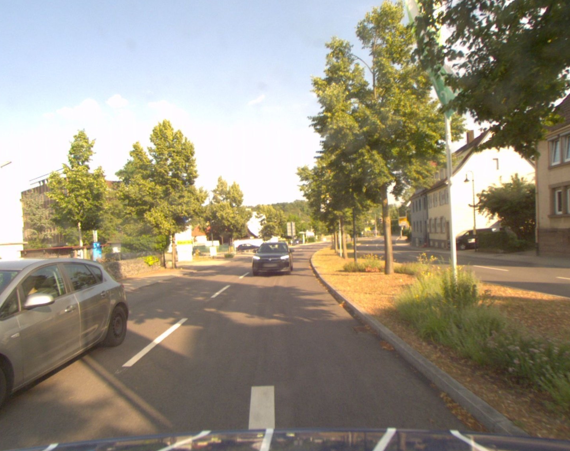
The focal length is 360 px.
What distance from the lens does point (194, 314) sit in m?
8.64

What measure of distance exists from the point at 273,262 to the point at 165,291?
5.27m

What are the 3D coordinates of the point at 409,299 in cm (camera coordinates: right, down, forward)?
(277, 168, 817)

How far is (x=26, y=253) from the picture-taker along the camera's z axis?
53.1 m

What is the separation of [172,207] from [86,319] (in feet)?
59.9

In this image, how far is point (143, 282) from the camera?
52.0 ft

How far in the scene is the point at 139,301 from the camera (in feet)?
35.8

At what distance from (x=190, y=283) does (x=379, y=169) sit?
9182mm

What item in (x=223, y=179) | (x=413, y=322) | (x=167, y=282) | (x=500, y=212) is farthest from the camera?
(x=223, y=179)

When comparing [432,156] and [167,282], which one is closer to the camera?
[432,156]

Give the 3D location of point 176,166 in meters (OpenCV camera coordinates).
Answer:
(-6.83, -3.59, 22.27)

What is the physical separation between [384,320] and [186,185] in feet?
61.2

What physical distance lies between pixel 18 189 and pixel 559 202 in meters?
74.0

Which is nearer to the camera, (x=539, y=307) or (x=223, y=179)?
(x=539, y=307)

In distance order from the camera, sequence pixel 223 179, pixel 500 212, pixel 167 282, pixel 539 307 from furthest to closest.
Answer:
1. pixel 223 179
2. pixel 500 212
3. pixel 167 282
4. pixel 539 307

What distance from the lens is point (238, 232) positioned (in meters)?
38.6

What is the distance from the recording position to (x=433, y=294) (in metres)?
7.87

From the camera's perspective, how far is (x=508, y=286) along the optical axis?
11.9m

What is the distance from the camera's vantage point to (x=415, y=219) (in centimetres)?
5447

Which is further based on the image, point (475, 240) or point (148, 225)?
point (475, 240)

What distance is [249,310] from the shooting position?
29.2 feet

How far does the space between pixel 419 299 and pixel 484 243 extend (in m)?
26.0

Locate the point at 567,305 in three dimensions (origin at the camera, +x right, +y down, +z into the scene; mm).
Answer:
(6051, 1742, 7957)
